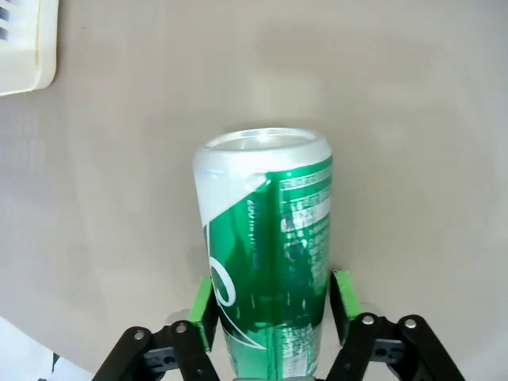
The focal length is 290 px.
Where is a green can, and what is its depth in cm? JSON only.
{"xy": [270, 230], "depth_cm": 9.5}
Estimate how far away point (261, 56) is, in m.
0.11
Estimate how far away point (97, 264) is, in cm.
20.2
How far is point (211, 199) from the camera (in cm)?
9.9
